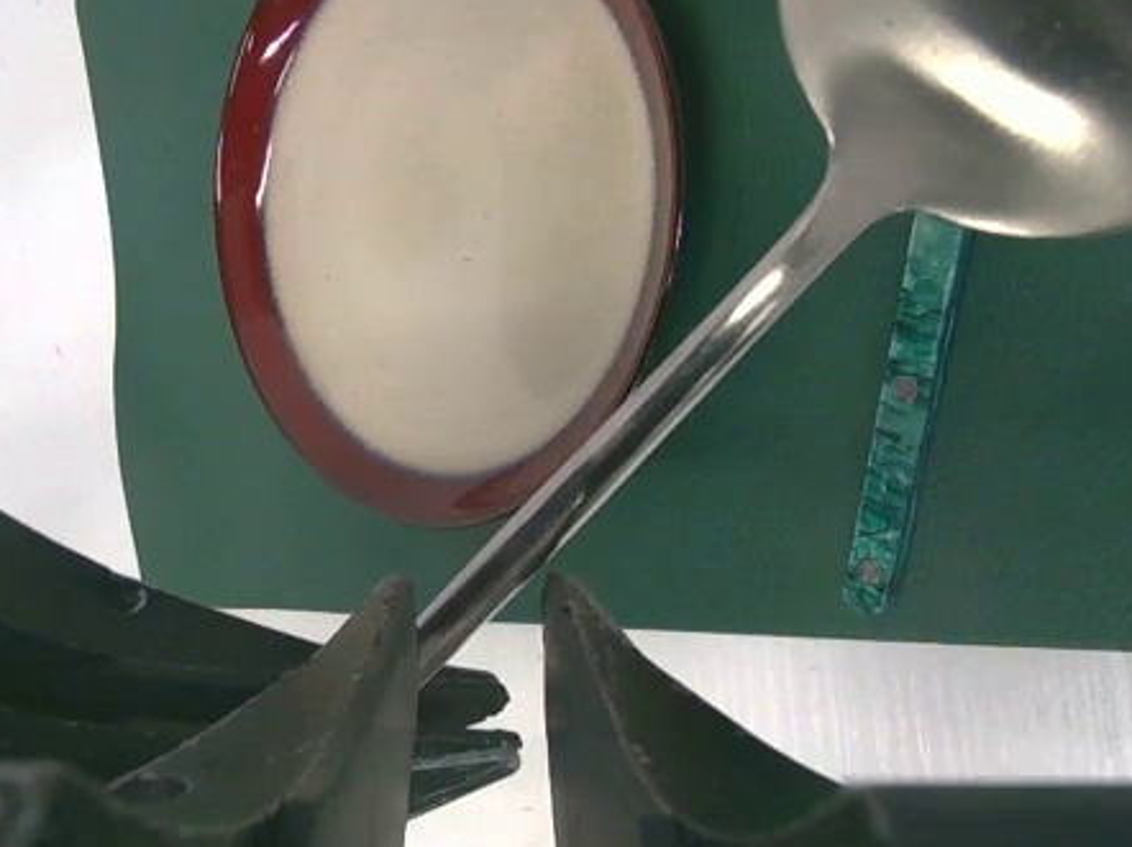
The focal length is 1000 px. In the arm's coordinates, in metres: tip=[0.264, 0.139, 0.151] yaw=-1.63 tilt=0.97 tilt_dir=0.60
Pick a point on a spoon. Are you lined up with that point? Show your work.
Spoon: pixel (1046, 42)
Spot straight below the gripper: (480, 597)
Offset right in the image ≈ 0.051 m
Offset up in the image ≈ 0.085 m
Image right, in the arm's axes = (cos(yaw), sin(yaw)) = (cos(-1.63), sin(-1.63)) = (-0.059, -0.998)
Image up, in the arm's axes = (-sin(yaw), cos(yaw)) = (0.998, -0.059)
Move = offset right · image right + offset up · image up = 0.051 · (-0.059, -0.998) + 0.085 · (0.998, -0.059) = (0.082, -0.056) m
New position = tip + move = (0.264, 0.139) + (0.082, -0.056) = (0.346, 0.083) m
Distance to move = √(0.082² + (-0.056)²) = 0.099 m
Lined up (within 0.02 m)? 0.099 ≥ 0.02, so no
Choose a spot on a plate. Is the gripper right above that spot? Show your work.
Plate: pixel (449, 165)
Spot straight below the gripper: (480, 597)
Offset right in the image ≈ -0.129 m
Offset up in the image ≈ 0.087 m
Image right, in the arm's axes = (cos(yaw), sin(yaw)) = (cos(-1.63), sin(-1.63)) = (-0.059, -0.998)
Image up, in the arm's axes = (-sin(yaw), cos(yaw)) = (0.998, -0.059)
Move = offset right · image right + offset up · image up = -0.129 · (-0.059, -0.998) + 0.087 · (0.998, -0.059) = (0.094, 0.124) m
New position = tip + move = (0.264, 0.139) + (0.094, 0.124) = (0.358, 0.263) m
Distance to move = √(0.094² + 0.124²) = 0.156 m
Lined up (within 0.02 m)? 0.156 ≥ 0.02, so no
